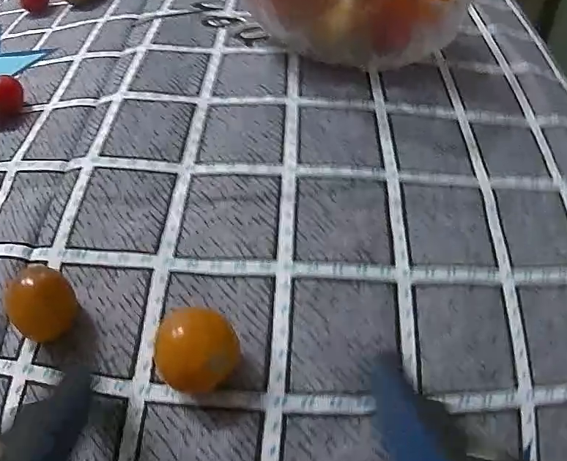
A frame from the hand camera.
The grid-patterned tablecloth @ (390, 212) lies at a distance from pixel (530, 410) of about 3 inches.
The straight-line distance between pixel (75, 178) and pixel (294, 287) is 4 inches.
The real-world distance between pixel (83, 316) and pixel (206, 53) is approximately 6 inches.
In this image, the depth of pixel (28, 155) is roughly 7 inches.
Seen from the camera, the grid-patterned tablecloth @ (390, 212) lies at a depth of 6 inches.
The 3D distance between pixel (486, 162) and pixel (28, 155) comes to 8 inches.
